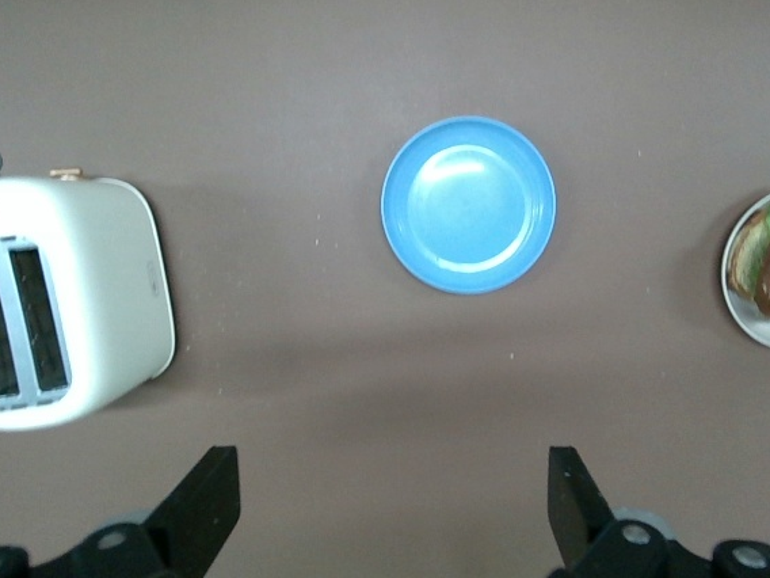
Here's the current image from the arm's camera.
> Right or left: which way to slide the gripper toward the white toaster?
left
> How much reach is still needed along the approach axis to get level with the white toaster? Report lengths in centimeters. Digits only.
28.7
